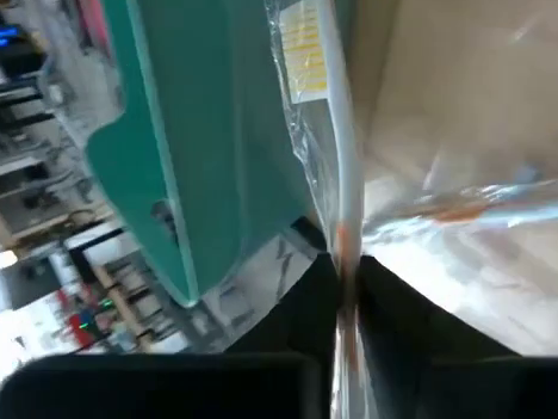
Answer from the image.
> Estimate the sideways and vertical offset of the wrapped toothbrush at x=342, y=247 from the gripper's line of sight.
left 0.4 centimeters and up 1.1 centimeters
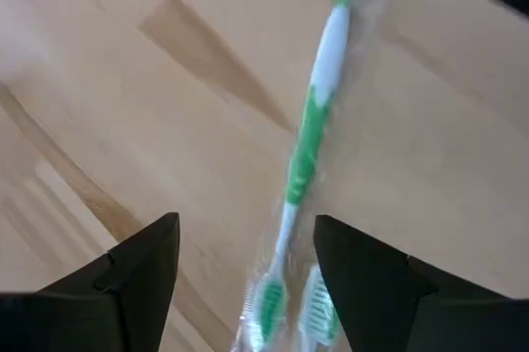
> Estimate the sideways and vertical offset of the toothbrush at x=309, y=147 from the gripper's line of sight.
right 3.4 centimeters and up 1.5 centimeters
